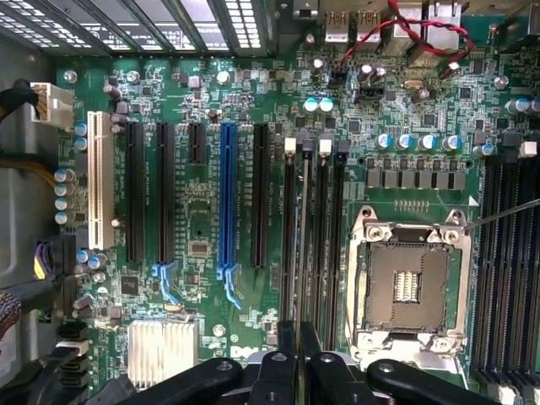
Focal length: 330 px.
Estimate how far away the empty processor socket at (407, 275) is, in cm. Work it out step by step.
Physical span ≈ 5.7 cm
Edge pixels: (404, 331), (410, 244)
Apparent span = √((410 − 404)² + (331 − 244)²) = 87 px
Distance from the camera = focal length × physical span ÷ apparent span = 330 × 5.7 ÷ 87 = 21.6 cm
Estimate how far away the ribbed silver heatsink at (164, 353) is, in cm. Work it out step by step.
Physical span ≈ 4.5 cm
Edge pixels: (128, 353), (197, 353)
Apparent span = 197 − 128 = 69 px
Distance from the camera = focal length × physical span ÷ apparent span = 330 × 4.5 ÷ 69 = 21.5 cm
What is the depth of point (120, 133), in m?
0.21
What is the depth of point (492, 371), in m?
0.21
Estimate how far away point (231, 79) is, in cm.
21.1
